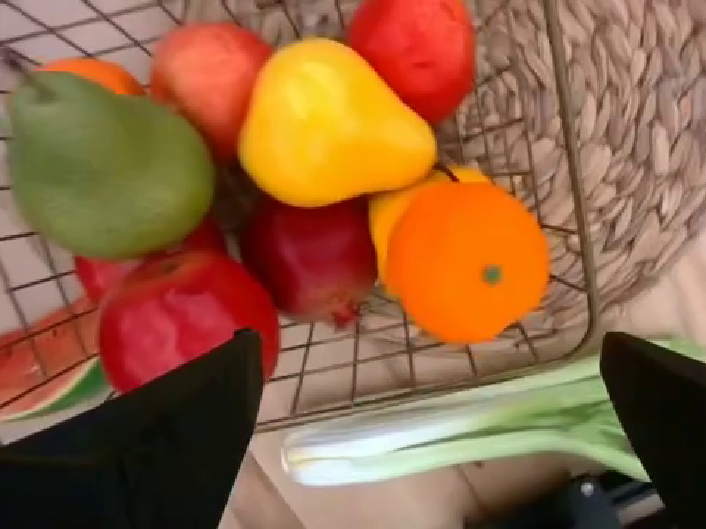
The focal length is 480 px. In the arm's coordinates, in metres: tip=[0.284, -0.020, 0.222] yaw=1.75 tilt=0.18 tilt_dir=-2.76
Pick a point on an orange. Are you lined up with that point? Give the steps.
Orange: pixel (465, 256)
Where the gripper would land: (431, 270)
Error right in the image ≈ 0.013 m
Error up in the image ≈ 0.006 m
Image right, in the arm's axes = (cos(yaw), sin(yaw)) = (cos(1.75), sin(1.75)) = (-0.178, 0.984)
Image up, in the arm's axes = (-sin(yaw), cos(yaw)) = (-0.984, -0.178)
Move = error right · image right + error up · image up = 0.013 · (-0.178, 0.984) + 0.006 · (-0.984, -0.178) = (-0.008, 0.012) m
Target = tip + move = (0.284, -0.020) + (-0.008, 0.012) = (0.276, -0.008) m
Length of the move = √((-0.008)² + 0.012²) = 0.014 m
Lined up (within 0.02 m)? 0.014 < 0.02, so yes
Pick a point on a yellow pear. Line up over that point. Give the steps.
Yellow pear: pixel (327, 124)
Where the gripper would land: (431, 270)
Error right in the image ≈ -0.044 m
Error up in the image ≈ 0.060 m
Image right, in the arm's axes = (cos(yaw), sin(yaw)) = (cos(1.75), sin(1.75)) = (-0.178, 0.984)
Image up, in the arm's axes = (-sin(yaw), cos(yaw)) = (-0.984, -0.178)
Move = error right · image right + error up · image up = -0.044 · (-0.178, 0.984) + 0.060 · (-0.984, -0.178) = (-0.051, -0.054) m
Target = tip + move = (0.284, -0.020) + (-0.051, -0.054) = (0.233, -0.074) m
Length of the move = √((-0.051)² + (-0.054)²) = 0.074 m
Already lined up (within 0.02 m)? 0.074 ≥ 0.02, so no
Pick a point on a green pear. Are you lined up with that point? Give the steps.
Green pear: pixel (106, 163)
Where the gripper would land: (431, 270)
Error right in the image ≈ -0.127 m
Error up in the image ≈ 0.043 m
Image right, in the arm's axes = (cos(yaw), sin(yaw)) = (cos(1.75), sin(1.75)) = (-0.178, 0.984)
Image up, in the arm's axes = (-sin(yaw), cos(yaw)) = (-0.984, -0.178)
Move = error right · image right + error up · image up = -0.127 · (-0.178, 0.984) + 0.043 · (-0.984, -0.178) = (-0.020, -0.133) m
Target = tip + move = (0.284, -0.020) + (-0.020, -0.133) = (0.264, -0.153) m
Length of the move = √((-0.020)² + (-0.133)²) = 0.134 m
Lined up (within 0.02 m)? 0.134 ≥ 0.02, so no
